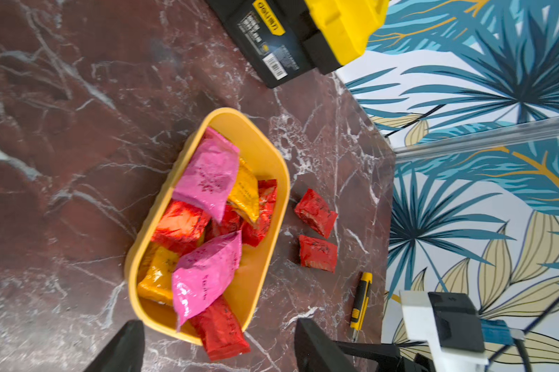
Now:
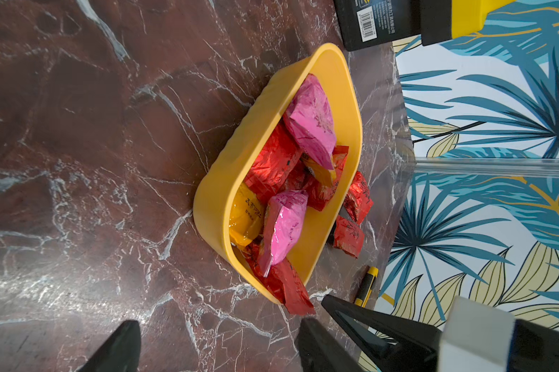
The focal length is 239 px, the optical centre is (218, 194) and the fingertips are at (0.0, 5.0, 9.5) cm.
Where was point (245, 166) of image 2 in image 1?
[145, 239]
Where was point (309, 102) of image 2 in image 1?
[193, 171]
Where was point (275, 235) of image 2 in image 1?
[180, 293]
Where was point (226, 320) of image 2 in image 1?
[190, 367]
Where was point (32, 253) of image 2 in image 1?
out of view
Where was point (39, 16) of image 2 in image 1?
out of view
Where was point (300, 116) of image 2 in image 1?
[183, 187]
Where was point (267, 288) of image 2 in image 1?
[197, 338]
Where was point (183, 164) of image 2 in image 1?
[110, 241]
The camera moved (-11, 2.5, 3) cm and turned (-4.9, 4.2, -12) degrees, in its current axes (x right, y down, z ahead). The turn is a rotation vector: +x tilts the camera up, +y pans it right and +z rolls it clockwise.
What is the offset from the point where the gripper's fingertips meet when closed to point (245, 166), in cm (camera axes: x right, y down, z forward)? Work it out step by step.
Same point in image 1: (145, 239)
Lens distortion: small
Without the rotation = (145, 239) rotated by (4.9, -4.2, 12) degrees = (120, 201)
Parallax in x = 120 - 245 = -125 px
Pixels from centre = 120 - 218 = -98 px
Depth = (focal length * move right - pixels from centre * move ahead) / parallax = (239 * (-11) - (-98) * 3) / (-125) = (-2629 - (-294)) / (-125) = -2335 / (-125) = 18.7 cm
Right of the camera: about 2.2 cm
Down from the camera: about -2.0 cm
Offset = (right, down, depth) - fingertips = (2.2, -2.0, 18.7) - (0.0, 5.0, 9.5) = (2.2, -7.0, 9.2) cm
If I closed now, would that point be between the fingertips? no
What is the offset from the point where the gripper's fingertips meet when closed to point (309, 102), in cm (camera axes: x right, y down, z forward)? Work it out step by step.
Same point in image 1: (193, 171)
Lens distortion: small
Without the rotation = (193, 171) rotated by (4.9, -4.2, 12) degrees = (182, 143)
Parallax in x = 182 - 309 = -127 px
Pixels from centre = 182 - 218 = -36 px
Depth = (focal length * move right - pixels from centre * move ahead) / parallax = (239 * (-11) - (-36) * 3) / (-127) = (-2629 - (-108)) / (-127) = -2521 / (-127) = 19.9 cm
Right of the camera: about 7.5 cm
Down from the camera: about -7.1 cm
Offset = (right, down, depth) - fingertips = (7.5, -7.1, 19.9) - (0.0, 5.0, 9.5) = (7.5, -12.1, 10.4) cm
If I closed now, would that point be between the fingertips? no
